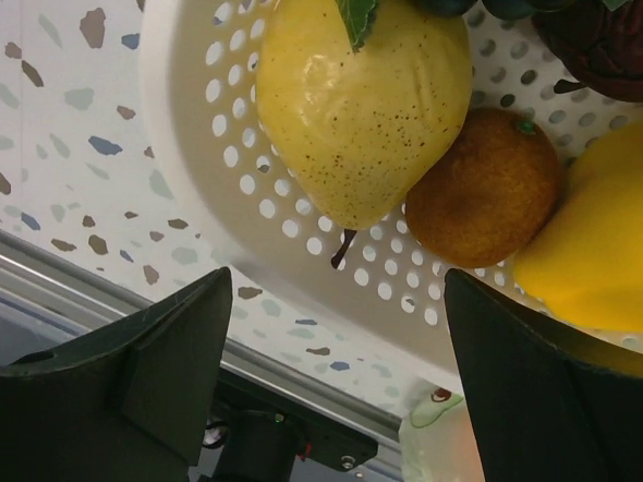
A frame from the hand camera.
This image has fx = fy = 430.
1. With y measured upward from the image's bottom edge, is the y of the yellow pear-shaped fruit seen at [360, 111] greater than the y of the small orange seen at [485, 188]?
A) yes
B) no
A
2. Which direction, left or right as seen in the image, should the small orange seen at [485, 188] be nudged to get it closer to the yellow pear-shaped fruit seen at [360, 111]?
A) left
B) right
A
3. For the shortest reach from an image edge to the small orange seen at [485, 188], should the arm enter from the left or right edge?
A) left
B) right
B
